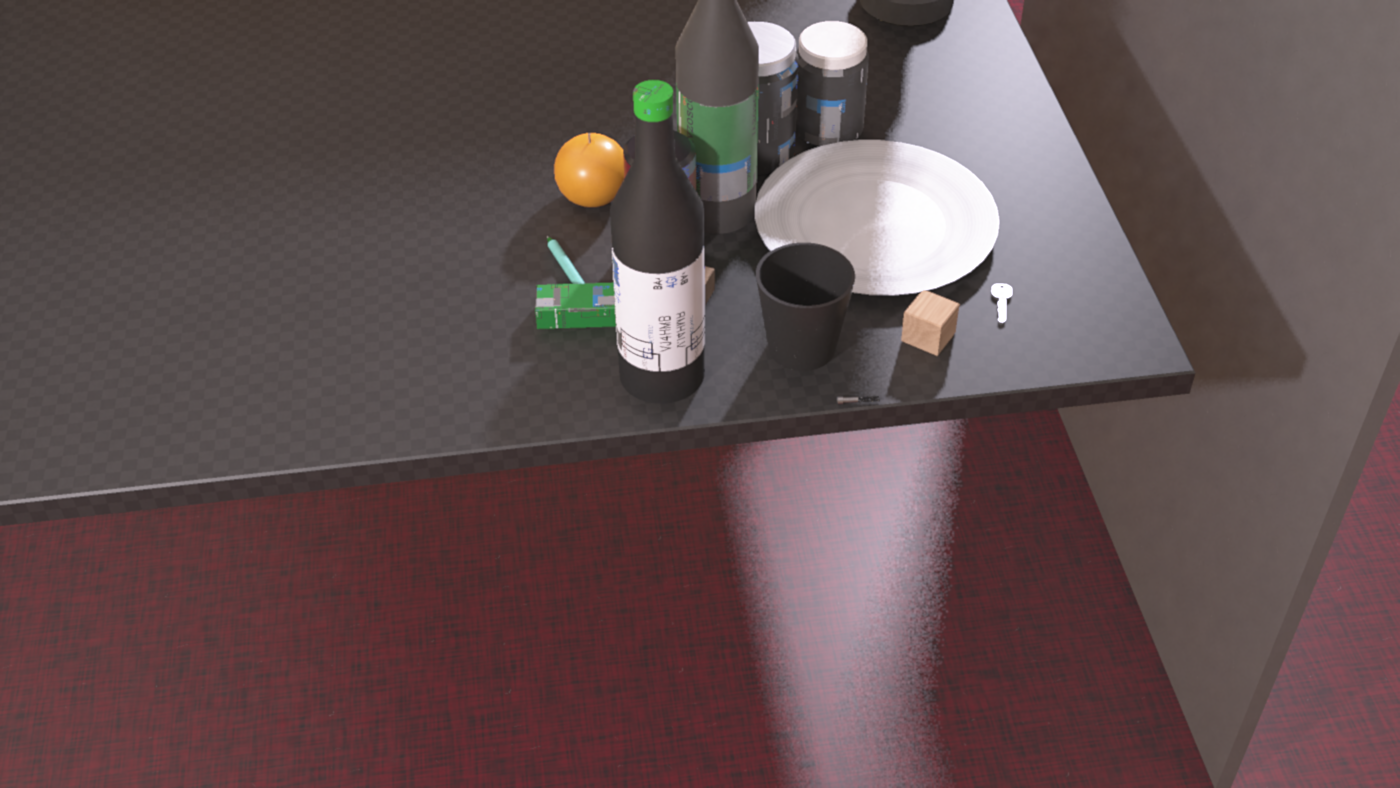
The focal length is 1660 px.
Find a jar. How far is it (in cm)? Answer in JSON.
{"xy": [831, 83], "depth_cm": 164.3}
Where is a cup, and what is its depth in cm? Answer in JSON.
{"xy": [804, 285], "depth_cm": 149.0}
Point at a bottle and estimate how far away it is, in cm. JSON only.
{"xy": [658, 261], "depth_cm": 133.3}
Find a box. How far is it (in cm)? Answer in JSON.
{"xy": [575, 305], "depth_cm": 150.5}
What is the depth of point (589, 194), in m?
1.603
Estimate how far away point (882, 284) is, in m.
1.538
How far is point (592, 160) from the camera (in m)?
1.593
